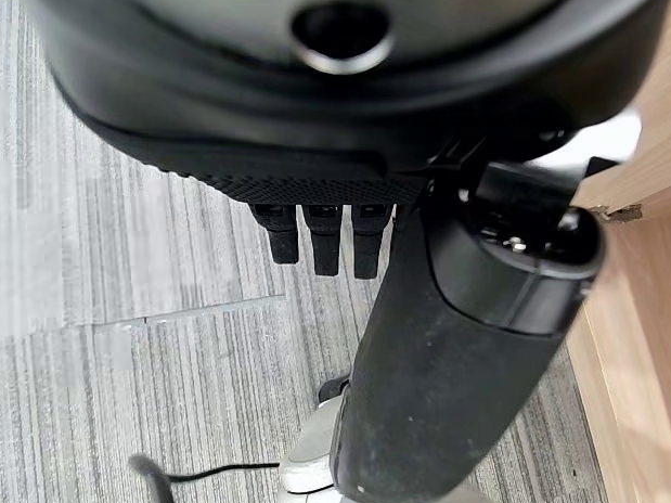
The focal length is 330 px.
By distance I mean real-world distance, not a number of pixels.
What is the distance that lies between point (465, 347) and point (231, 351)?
22.55 inches

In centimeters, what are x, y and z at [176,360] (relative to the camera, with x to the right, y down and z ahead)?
(-26.6, 18.3, 56.3)

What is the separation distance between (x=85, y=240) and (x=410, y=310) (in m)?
0.692

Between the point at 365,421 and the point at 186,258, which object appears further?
the point at 186,258

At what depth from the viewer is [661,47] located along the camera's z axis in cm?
23.2

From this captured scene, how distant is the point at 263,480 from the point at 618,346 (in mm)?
662

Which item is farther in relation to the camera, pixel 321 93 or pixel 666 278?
pixel 666 278

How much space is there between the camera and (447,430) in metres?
0.071

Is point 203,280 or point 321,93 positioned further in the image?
point 203,280

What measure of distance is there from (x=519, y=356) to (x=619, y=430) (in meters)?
0.726

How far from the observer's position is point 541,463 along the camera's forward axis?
57.2 centimetres

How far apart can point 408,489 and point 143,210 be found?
65.7 centimetres

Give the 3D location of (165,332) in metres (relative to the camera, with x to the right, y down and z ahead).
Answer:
(-0.287, 0.137, 0.571)

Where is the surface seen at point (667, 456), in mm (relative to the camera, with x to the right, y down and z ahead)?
(589, 365, 528)

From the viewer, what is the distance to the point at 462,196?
0.196 ft

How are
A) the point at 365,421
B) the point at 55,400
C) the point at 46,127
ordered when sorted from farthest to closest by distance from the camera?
the point at 46,127, the point at 55,400, the point at 365,421

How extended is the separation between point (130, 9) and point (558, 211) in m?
0.072

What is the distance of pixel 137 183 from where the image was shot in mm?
624

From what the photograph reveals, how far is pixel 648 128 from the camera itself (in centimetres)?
31.3

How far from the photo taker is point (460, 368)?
63 mm

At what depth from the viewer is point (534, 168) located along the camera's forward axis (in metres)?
0.055

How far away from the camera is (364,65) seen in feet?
0.153

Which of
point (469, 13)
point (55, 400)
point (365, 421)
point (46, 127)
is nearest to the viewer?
point (469, 13)
